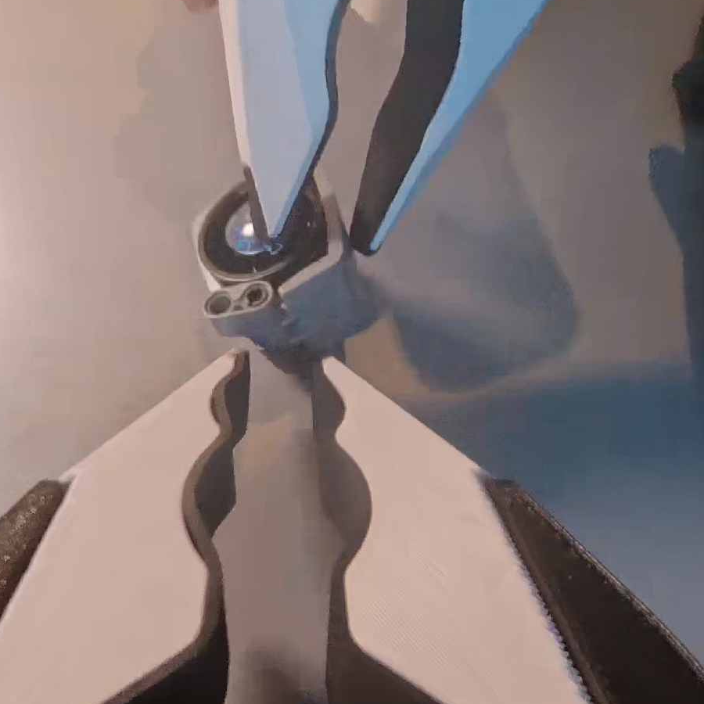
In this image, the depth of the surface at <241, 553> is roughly 0.149 meters.
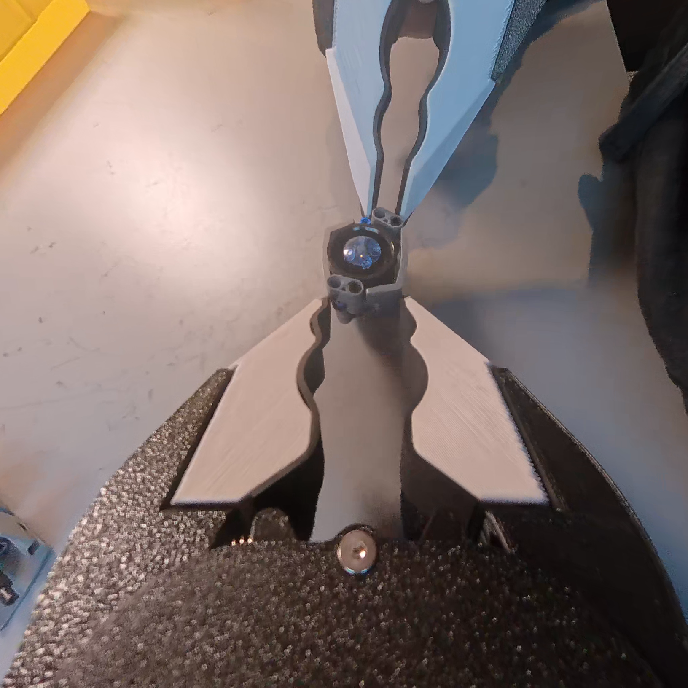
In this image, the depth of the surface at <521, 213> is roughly 0.170 meters.
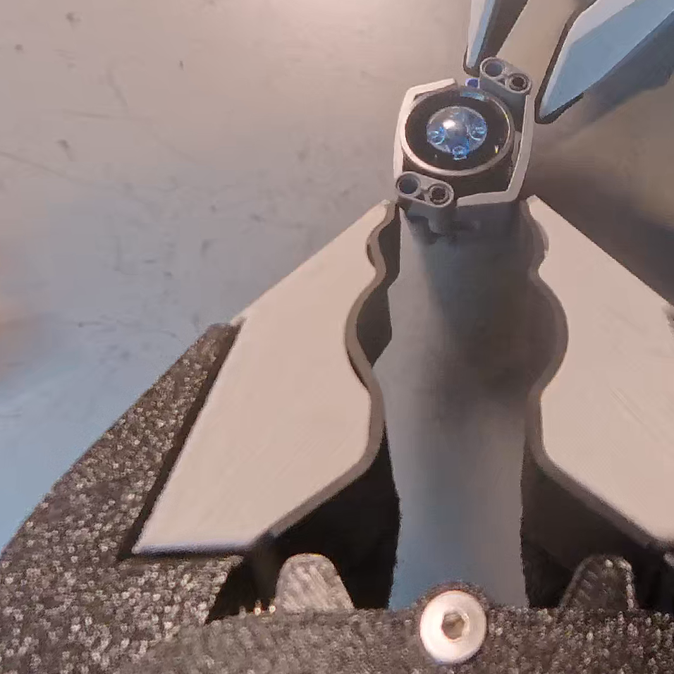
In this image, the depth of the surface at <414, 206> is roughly 0.140 meters.
